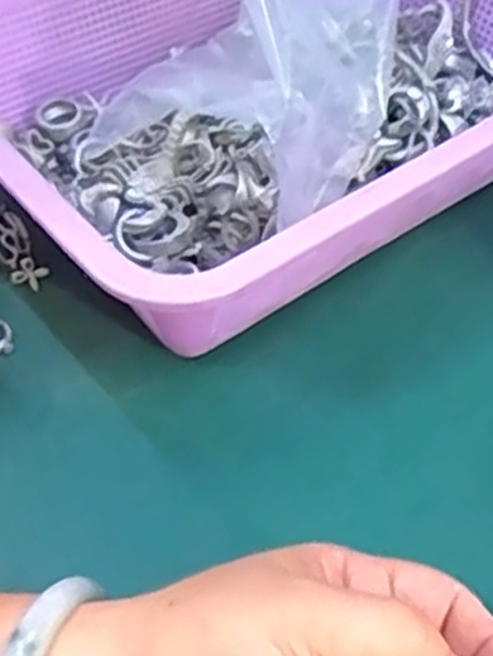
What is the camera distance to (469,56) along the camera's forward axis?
18.78 inches

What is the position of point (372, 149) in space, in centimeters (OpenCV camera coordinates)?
(6.1, -8.6, 41.3)

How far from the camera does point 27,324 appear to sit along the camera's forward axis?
0.39 meters

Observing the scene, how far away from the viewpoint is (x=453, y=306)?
1.316ft

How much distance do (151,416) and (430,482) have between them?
0.12 meters

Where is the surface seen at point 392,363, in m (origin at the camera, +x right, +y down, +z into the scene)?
(0.065, 0.016, 0.383)

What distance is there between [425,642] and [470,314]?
21.4 cm

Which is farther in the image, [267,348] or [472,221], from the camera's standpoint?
[472,221]

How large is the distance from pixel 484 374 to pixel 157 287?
0.16 meters

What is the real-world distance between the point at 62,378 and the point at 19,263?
6.9 cm

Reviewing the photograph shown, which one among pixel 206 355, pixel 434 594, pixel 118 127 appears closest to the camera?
pixel 434 594

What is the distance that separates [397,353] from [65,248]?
6.16 inches

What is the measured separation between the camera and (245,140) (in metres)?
0.43

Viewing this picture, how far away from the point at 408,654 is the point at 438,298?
0.22 meters

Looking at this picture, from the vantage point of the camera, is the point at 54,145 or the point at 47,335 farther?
the point at 54,145

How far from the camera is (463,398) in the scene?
37.3 centimetres

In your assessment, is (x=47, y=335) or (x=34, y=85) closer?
(x=47, y=335)

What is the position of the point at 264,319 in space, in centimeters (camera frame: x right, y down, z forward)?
(0.8, -0.4, 39.2)

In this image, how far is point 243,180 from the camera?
1.325ft

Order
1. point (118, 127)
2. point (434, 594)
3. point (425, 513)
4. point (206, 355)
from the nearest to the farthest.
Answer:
point (434, 594), point (425, 513), point (206, 355), point (118, 127)

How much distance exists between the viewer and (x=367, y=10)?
447 mm

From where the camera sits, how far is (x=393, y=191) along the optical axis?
33.4cm

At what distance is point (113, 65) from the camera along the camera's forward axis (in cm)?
46.7
